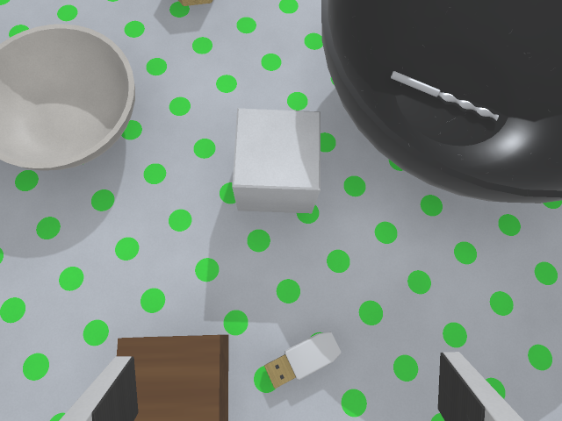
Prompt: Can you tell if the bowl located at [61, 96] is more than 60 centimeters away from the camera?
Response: No

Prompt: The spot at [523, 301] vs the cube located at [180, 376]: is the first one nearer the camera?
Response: No

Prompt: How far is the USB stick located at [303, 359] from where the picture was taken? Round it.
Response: 21 centimeters

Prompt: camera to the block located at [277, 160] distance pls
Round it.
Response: 20 centimeters

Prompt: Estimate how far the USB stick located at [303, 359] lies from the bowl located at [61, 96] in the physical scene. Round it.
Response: 21 centimeters

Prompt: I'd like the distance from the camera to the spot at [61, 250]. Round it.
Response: 23 centimeters

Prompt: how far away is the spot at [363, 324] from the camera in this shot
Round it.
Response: 22 centimeters

